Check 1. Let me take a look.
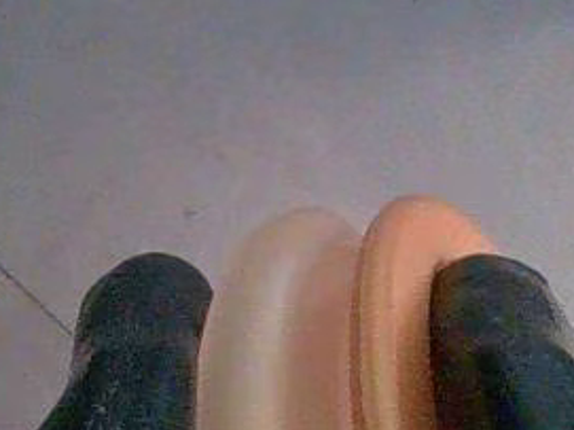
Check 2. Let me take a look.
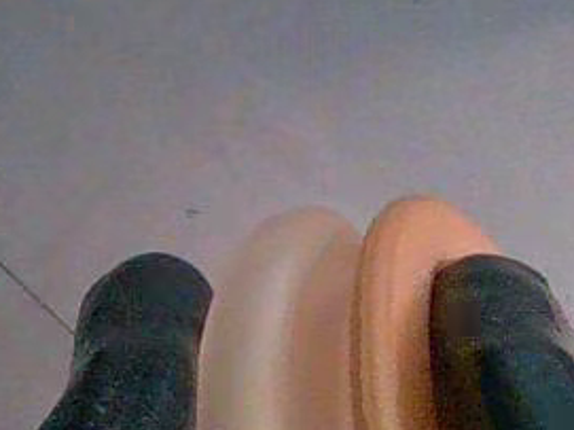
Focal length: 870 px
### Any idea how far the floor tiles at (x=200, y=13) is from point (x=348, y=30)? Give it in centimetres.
~12.0 cm.

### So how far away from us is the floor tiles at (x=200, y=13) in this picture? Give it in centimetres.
~69.4 cm.

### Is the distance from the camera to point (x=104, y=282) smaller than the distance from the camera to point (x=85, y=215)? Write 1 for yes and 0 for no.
1

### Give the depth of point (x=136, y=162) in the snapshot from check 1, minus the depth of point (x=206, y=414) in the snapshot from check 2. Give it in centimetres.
62.3 cm.

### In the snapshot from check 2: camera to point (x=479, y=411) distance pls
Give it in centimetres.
~7.1 cm.

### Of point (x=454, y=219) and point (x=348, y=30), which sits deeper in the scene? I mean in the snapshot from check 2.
Point (x=348, y=30).

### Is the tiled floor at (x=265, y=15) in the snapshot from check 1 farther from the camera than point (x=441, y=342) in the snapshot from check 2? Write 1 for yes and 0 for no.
1

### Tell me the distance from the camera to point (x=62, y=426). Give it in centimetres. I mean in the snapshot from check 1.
~6.7 cm.

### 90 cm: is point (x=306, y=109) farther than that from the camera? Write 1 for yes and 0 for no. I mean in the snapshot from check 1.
0

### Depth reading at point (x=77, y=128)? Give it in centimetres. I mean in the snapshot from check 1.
~71.3 cm.

